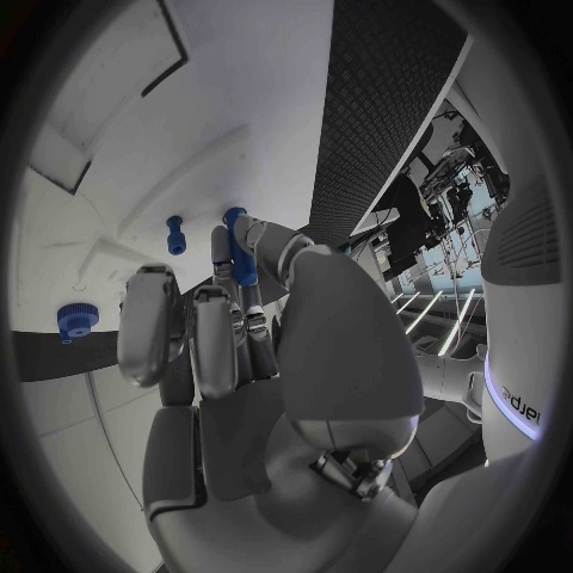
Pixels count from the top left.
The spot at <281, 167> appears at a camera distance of 11.5 cm.
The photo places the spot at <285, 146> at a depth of 9.8 cm.
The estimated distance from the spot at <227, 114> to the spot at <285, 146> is 4.8 cm.
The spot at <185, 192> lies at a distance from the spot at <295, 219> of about 14.2 cm.
